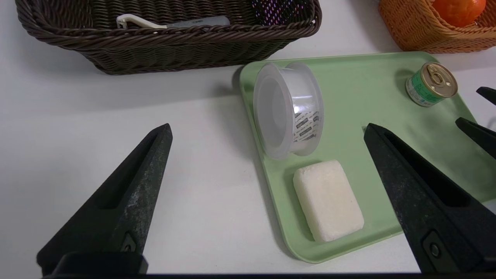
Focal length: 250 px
[request] Not the length, the width: how wide is the white soap bar located at column 324, row 192? A rough figure will do. Reply in plain English.
[reply] The breadth of the white soap bar located at column 324, row 192 is about 62 mm.
[request] Between the white soap bar located at column 324, row 192 and the dark brown basket located at column 81, row 18, what's the distance? A rough figure will do. Reply in plain English.
[reply] The distance of the white soap bar located at column 324, row 192 from the dark brown basket located at column 81, row 18 is about 352 mm.
